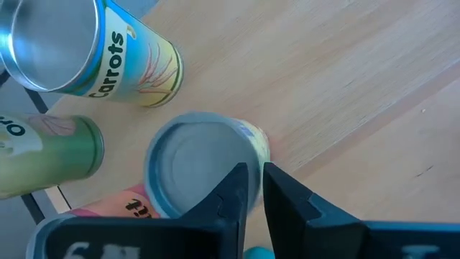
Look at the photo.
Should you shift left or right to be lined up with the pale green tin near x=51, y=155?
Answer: left
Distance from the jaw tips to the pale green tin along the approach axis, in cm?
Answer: 7 centimetres
